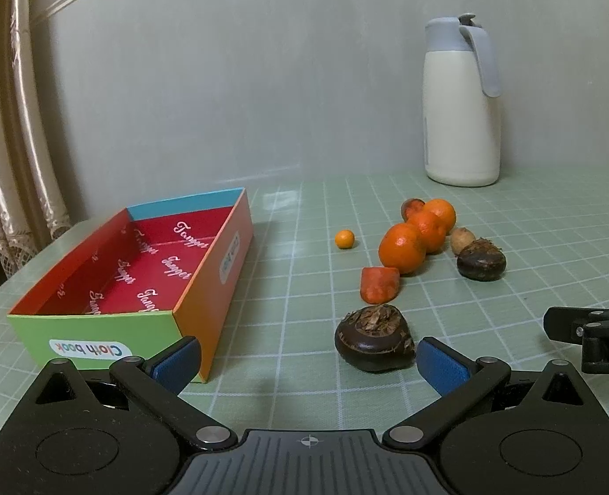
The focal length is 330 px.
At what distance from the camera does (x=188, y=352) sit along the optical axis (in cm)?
11.9

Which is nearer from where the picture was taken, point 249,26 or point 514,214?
point 514,214

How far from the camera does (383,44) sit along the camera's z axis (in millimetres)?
489

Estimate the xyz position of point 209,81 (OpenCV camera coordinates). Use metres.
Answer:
(-0.175, -0.308, 0.536)

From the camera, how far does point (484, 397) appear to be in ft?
0.229

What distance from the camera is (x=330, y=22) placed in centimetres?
47.8

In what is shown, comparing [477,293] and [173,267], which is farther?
[173,267]

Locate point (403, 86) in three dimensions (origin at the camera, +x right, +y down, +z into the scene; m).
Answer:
(0.176, -0.289, 0.519)

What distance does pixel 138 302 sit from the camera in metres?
0.284

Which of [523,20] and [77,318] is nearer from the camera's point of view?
[77,318]

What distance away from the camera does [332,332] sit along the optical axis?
0.735ft

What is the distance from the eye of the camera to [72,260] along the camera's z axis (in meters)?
0.274

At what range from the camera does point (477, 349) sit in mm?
184

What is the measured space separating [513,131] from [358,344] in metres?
0.589

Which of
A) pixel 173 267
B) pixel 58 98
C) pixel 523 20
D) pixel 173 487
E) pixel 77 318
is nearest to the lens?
pixel 173 487

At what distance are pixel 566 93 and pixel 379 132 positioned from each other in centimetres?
44.0

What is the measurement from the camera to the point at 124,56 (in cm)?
51.2

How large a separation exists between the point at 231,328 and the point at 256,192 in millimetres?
345

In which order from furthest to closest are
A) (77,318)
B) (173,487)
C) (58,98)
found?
(58,98)
(77,318)
(173,487)

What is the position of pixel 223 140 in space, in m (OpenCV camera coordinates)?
(-0.153, -0.201, 0.584)

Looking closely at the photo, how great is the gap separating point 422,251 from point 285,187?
1.115 ft

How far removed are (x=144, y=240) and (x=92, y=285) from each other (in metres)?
0.114

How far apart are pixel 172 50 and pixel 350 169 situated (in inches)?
16.41
